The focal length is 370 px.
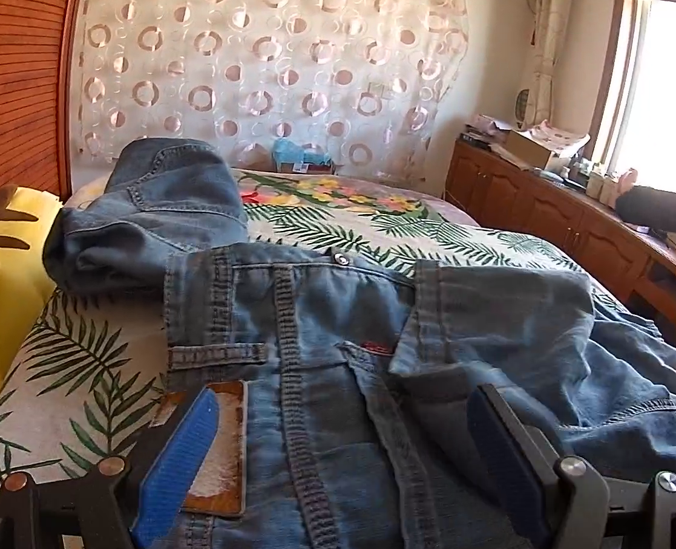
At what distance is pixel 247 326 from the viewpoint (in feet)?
0.667

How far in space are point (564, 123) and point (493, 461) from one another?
2.327 meters

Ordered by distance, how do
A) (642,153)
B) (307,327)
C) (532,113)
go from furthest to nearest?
1. (532,113)
2. (642,153)
3. (307,327)

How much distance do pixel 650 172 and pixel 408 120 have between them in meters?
1.407

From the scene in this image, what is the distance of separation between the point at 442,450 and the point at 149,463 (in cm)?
13.4

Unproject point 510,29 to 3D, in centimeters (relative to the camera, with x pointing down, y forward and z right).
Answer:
(-161.9, 186.7, 110.4)

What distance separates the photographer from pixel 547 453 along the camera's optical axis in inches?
2.81

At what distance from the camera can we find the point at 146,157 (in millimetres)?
372

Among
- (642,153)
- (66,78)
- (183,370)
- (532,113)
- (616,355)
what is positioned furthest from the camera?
(532,113)

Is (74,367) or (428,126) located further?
(428,126)

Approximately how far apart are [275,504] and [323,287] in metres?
0.130

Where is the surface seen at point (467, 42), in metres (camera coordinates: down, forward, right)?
(-1.426, 1.863, 0.773)

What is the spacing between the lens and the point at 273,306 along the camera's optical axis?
0.212m

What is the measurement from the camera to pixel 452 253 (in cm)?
43.8

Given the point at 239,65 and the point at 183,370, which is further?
the point at 239,65

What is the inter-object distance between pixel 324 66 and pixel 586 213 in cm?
148.1

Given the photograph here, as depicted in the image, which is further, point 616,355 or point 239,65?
point 239,65

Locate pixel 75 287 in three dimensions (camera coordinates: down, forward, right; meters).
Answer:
(0.006, 0.210, -0.179)

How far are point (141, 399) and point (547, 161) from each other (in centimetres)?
190.9

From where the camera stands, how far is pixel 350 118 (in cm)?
196.7

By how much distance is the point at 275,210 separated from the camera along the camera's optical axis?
45.7cm

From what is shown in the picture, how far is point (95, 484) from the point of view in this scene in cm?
5.9

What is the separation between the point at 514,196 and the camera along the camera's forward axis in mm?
1722
